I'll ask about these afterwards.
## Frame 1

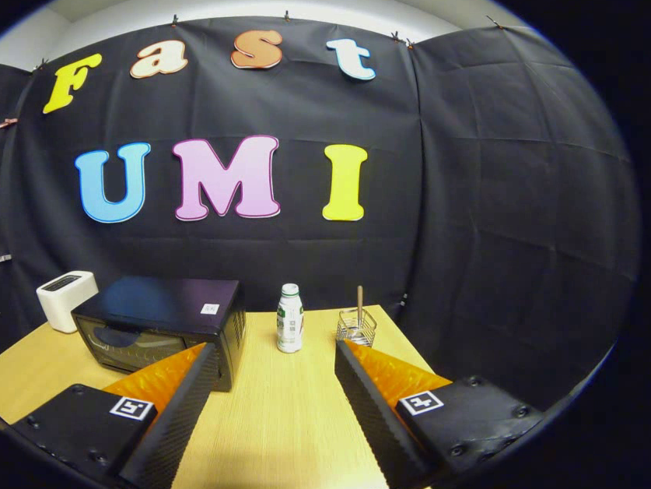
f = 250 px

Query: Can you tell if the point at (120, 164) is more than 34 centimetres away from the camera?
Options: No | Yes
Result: Yes
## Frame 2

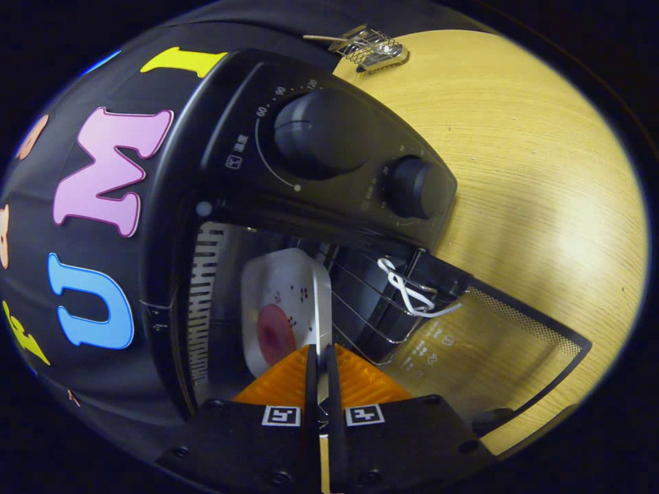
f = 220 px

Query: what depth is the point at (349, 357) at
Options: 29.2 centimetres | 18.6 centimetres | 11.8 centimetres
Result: 11.8 centimetres
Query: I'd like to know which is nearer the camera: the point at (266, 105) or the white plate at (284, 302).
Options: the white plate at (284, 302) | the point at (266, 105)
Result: the point at (266, 105)
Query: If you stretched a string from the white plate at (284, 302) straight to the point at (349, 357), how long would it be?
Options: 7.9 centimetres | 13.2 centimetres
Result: 7.9 centimetres
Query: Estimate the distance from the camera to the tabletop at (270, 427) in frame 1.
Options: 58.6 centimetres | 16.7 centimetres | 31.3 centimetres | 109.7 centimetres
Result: 31.3 centimetres
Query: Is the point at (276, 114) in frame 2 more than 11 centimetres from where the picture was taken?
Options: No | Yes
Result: No
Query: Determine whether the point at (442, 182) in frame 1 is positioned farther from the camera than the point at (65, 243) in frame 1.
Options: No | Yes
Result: Yes
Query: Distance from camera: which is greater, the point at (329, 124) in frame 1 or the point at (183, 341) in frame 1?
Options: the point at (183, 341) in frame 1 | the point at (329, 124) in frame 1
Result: the point at (329, 124) in frame 1
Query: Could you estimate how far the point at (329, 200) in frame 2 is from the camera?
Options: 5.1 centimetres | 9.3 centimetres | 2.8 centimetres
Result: 9.3 centimetres
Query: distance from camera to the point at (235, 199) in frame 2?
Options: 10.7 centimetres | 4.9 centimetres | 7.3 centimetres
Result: 7.3 centimetres
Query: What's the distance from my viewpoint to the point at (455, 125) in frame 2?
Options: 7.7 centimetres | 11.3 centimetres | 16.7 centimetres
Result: 16.7 centimetres
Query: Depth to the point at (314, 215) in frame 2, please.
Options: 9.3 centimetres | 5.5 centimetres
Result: 9.3 centimetres
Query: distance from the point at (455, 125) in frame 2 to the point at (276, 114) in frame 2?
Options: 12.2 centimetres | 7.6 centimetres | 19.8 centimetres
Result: 19.8 centimetres
